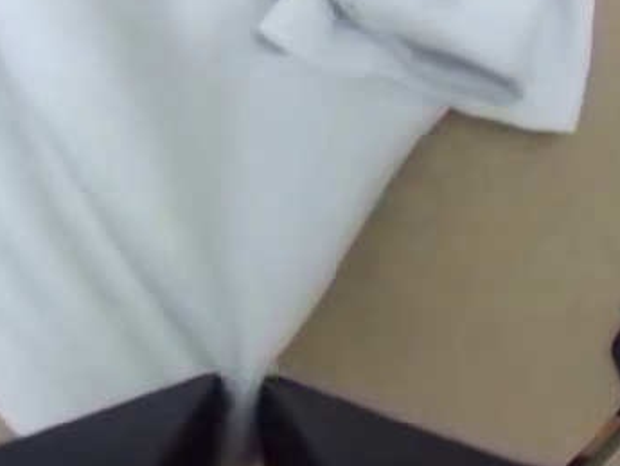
Between the t-shirt at 99,126 and the spot at pixel 520,72, the distance is 19.3 centimetres.
From the lens, the t-shirt at 99,126 is about 22.1 centimetres away.
Depth comparison of the spot at pixel 218,72 and the spot at pixel 617,27: the farther is the spot at pixel 617,27.
The depth of the spot at pixel 340,150 is 25.8 centimetres.
As the crow flies, the spot at pixel 410,38 to the spot at pixel 340,150 is 6.3 centimetres.
Comparing the spot at pixel 150,24 and the spot at pixel 550,288, the more distant object is the spot at pixel 550,288.
The spot at pixel 410,38 is at a depth of 26.7 centimetres.
